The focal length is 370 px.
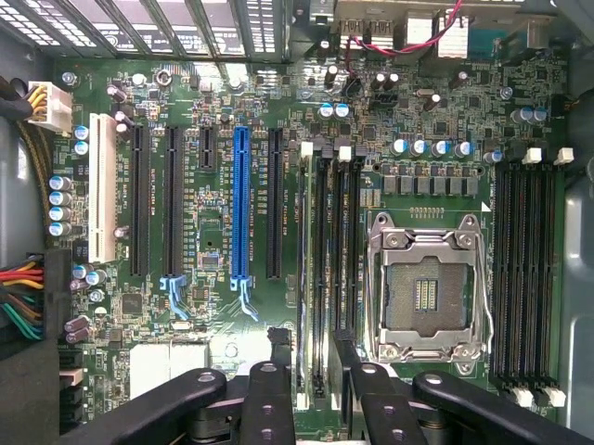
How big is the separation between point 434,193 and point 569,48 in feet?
0.426

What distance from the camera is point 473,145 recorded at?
0.755 feet

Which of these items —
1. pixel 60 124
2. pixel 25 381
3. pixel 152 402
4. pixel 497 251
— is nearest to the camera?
pixel 152 402

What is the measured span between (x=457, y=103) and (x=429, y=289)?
0.391ft

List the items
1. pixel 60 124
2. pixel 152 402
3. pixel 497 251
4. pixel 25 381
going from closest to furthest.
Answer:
pixel 152 402 → pixel 25 381 → pixel 60 124 → pixel 497 251

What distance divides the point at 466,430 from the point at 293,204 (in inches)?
6.21

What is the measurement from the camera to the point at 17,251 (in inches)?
7.91

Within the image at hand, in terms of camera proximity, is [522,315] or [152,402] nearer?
[152,402]

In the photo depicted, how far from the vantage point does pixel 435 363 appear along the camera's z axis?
0.232 metres

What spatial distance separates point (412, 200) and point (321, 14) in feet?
0.395

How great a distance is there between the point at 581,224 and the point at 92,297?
1.003 ft

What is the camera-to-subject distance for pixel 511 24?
0.686ft

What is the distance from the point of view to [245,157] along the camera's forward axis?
0.711ft

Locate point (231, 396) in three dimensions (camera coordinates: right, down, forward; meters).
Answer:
(-0.017, 0.045, 0.096)

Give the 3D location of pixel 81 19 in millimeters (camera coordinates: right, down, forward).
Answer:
(-107, -103, 180)

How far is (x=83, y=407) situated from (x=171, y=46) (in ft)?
0.735

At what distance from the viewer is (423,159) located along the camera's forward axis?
229mm

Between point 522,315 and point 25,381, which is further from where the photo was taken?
point 522,315

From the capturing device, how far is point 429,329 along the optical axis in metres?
0.228

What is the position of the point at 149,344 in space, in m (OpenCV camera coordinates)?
(-0.090, 0.072, 0.223)

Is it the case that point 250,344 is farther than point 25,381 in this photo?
Yes

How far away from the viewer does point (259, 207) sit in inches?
8.89

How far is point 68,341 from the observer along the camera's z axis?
0.696ft
